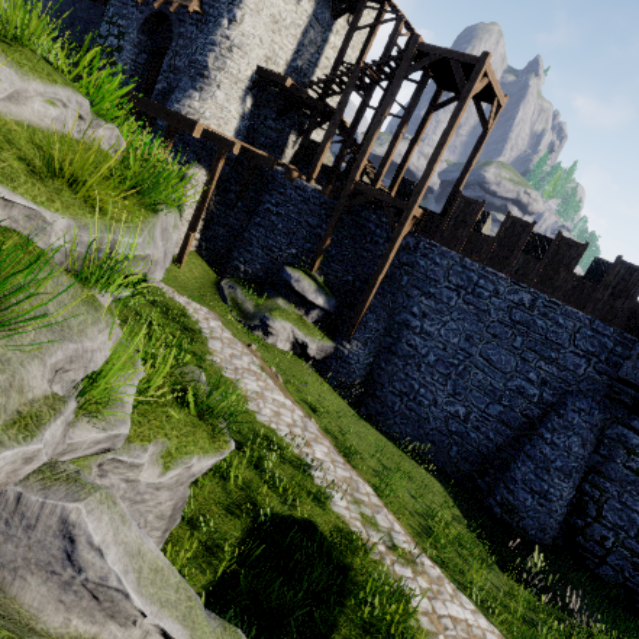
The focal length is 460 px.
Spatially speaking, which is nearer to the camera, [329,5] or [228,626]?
[228,626]

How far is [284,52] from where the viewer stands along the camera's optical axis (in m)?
22.1

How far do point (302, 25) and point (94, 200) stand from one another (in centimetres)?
2200

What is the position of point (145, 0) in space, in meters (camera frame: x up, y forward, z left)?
(15.86, 22.20, 8.64)

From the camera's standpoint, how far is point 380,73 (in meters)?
20.8

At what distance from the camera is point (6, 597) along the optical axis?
3073 mm

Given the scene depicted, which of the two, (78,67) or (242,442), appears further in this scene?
(242,442)

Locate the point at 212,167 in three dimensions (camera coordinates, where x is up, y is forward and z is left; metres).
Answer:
(6.44, 19.19, 4.52)

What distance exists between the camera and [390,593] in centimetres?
796

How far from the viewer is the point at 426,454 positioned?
19.2m

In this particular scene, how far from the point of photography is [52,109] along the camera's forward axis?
480cm

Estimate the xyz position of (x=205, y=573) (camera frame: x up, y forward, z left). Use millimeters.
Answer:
(-3527, 6681, 1602)

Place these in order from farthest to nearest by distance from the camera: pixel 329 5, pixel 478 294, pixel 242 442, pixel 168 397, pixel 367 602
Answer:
pixel 329 5
pixel 478 294
pixel 242 442
pixel 367 602
pixel 168 397

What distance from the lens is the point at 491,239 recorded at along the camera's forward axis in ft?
57.6

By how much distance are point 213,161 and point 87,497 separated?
1813 cm

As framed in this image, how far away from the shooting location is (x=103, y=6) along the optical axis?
88.0 ft

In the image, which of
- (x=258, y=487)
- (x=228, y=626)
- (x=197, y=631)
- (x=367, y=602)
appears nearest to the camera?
(x=197, y=631)

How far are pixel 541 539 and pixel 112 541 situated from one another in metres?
16.6

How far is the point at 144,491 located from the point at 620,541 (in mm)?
17027

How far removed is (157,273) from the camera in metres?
5.88

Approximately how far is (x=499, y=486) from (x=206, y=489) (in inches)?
489

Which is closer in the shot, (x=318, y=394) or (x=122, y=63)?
(x=318, y=394)

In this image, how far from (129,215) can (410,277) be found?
50.8 feet
